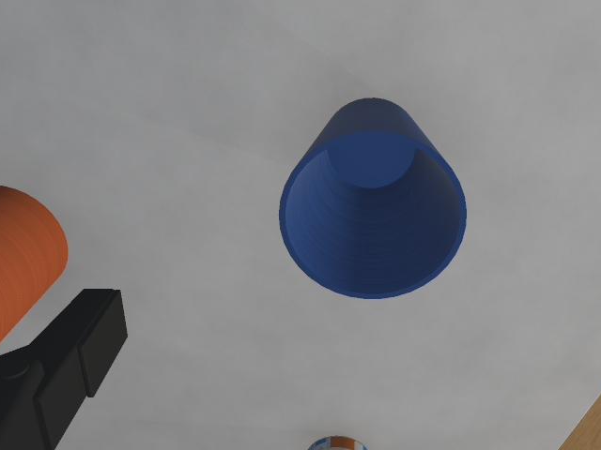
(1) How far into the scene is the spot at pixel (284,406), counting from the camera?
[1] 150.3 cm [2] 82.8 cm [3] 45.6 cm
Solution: 3
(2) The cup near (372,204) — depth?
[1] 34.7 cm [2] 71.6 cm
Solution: 1
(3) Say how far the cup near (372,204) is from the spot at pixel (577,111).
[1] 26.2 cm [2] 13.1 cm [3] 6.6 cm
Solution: 2
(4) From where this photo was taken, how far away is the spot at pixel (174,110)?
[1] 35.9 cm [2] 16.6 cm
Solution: 1
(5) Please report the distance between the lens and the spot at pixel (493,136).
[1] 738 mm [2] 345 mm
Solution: 2
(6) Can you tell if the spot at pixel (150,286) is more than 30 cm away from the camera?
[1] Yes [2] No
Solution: 1
